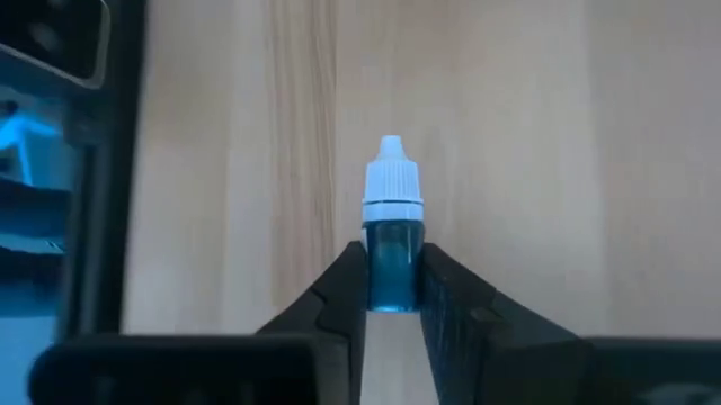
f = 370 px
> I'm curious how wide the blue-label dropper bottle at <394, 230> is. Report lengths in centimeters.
1.6 centimeters.
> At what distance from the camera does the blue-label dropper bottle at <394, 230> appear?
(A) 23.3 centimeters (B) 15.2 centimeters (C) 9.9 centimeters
(C)
